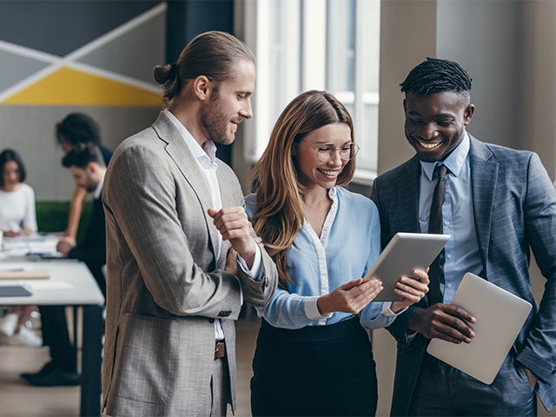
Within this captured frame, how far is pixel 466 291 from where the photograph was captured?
82.0 inches

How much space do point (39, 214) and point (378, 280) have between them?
20.6 feet

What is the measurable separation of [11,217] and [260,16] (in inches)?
102

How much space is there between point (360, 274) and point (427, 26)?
111 cm

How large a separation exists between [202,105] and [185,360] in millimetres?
627

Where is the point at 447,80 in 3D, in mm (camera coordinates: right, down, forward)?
(454, -343, 2143)

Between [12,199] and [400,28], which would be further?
[12,199]

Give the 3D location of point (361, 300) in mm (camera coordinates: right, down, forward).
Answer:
(209, 229, 1998)

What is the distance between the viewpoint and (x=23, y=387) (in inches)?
191

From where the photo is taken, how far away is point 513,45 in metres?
2.87

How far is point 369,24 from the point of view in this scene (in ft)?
15.4

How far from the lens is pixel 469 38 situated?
2.84 meters

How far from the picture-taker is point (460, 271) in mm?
2191

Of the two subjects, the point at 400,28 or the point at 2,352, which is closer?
the point at 400,28

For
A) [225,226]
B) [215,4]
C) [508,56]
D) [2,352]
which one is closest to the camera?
[225,226]

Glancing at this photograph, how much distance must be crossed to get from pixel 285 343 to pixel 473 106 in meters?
0.82

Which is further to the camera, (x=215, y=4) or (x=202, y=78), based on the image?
(x=215, y=4)

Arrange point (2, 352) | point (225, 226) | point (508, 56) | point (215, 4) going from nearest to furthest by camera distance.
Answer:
point (225, 226) < point (508, 56) < point (2, 352) < point (215, 4)

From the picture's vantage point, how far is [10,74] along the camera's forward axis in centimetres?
770

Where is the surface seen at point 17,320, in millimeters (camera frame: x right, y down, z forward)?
(-2069, 888, 6367)

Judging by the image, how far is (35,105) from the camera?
307 inches

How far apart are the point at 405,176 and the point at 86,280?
2.51m

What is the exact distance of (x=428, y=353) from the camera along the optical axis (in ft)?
7.22
